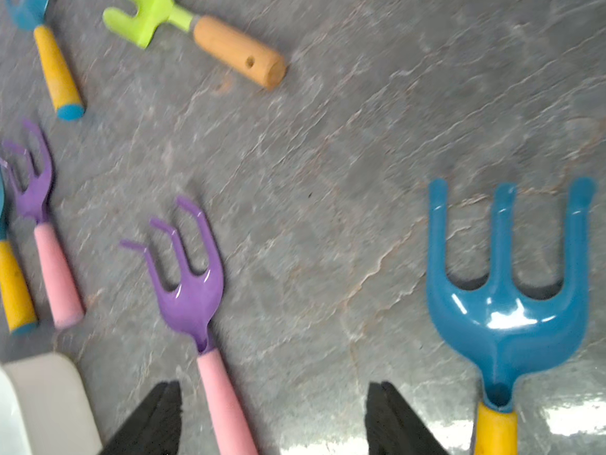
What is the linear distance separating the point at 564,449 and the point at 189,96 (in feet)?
1.050

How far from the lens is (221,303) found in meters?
0.273

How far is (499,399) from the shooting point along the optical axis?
19.5 cm

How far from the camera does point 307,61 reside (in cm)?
24.1

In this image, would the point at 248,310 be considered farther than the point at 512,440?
Yes

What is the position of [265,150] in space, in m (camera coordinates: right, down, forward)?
(-0.029, -0.054, 0.255)

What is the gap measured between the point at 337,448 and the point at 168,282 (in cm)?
17.4

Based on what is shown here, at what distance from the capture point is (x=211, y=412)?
0.258 m

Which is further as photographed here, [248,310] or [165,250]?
[165,250]

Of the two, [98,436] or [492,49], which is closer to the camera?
[492,49]

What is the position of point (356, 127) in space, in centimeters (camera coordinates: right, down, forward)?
(3.3, -6.2, 23.0)

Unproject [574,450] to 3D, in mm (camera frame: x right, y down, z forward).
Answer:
(134, 103, 196)

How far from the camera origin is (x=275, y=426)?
26.0 centimetres

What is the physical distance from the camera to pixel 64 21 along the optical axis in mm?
345

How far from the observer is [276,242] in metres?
0.254

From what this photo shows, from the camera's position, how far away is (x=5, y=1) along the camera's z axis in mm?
391

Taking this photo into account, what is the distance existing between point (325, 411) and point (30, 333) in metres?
0.355

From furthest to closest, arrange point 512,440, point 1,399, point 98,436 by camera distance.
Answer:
point 1,399, point 98,436, point 512,440

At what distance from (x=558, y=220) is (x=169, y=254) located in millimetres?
268

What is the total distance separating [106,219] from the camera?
325 mm

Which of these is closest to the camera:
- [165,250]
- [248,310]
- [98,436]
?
[248,310]

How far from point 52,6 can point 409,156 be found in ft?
1.367

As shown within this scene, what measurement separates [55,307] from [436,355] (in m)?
0.338
